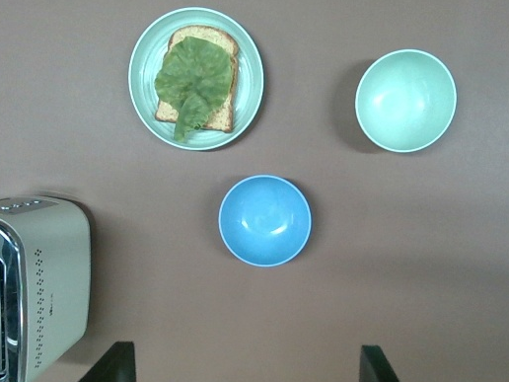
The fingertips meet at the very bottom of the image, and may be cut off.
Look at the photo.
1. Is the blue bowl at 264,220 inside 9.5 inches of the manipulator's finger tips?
nope
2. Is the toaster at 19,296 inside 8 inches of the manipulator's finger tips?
nope
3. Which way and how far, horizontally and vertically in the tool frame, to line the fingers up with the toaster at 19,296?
left: 11.8 inches, down: 2.2 inches
